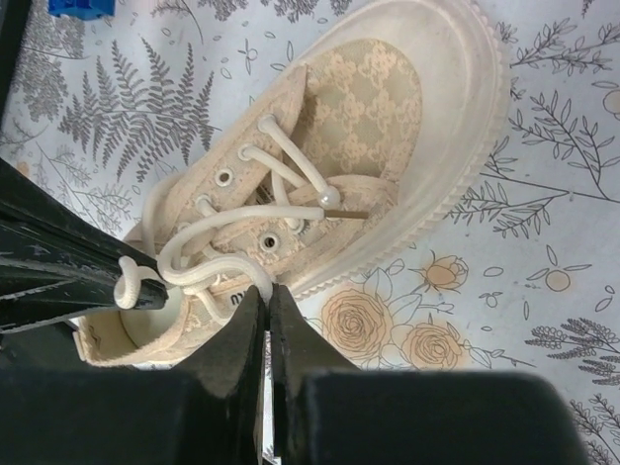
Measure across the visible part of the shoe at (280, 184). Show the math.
Actual span ~ 8.8 cm
Endpoints: (232, 128), (356, 271)
Span in the image = sqrt((356 - 232)**2 + (271 - 128)**2) = 189 px
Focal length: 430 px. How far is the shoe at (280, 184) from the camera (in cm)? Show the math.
Depth = focal length * actual span / span in the image = 430 * 8.8 / 189 = 20.0 cm
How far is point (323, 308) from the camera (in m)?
0.244
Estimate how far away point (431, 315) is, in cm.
21.5
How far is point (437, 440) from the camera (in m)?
0.030
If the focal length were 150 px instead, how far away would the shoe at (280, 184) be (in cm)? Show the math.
Depth = focal length * actual span / span in the image = 150 * 8.8 / 189 = 7.0 cm
